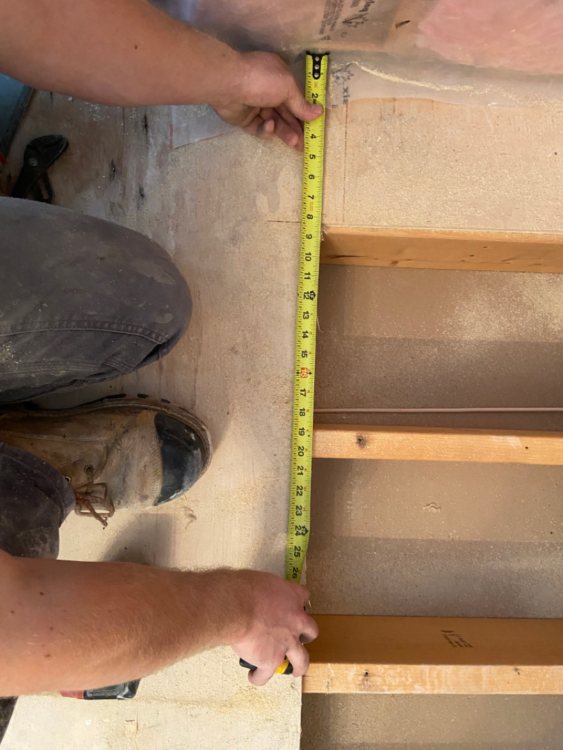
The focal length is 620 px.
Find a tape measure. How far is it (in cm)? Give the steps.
Pixel: (306, 330)
Edges: (288, 673), (320, 56)
Apparent size = sqrt((320 - 288)**2 + (673 - 56)**2) = 618 px
Real size ~ 78.5 cm
Distance from the camera = focal length * real size / apparent size = 620 * 78.5 / 618 = 78.8 cm
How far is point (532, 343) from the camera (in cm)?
91.5
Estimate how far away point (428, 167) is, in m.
0.792
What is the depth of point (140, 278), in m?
0.645
